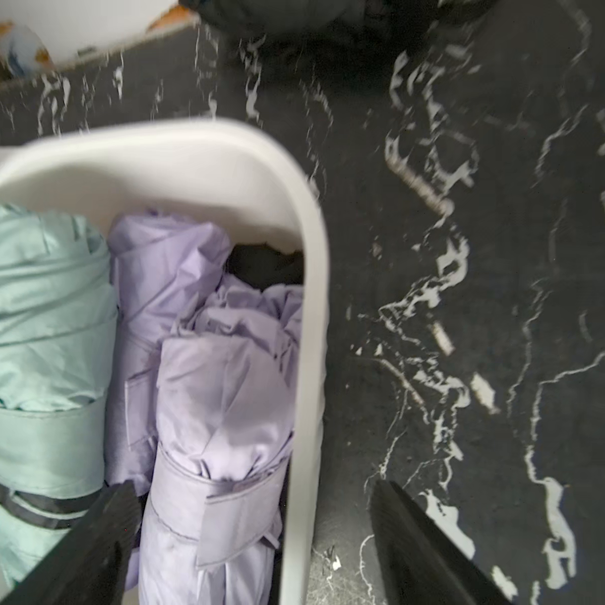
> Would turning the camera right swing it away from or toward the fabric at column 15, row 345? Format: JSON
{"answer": "away from"}
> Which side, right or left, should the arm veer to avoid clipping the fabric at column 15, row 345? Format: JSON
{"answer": "right"}
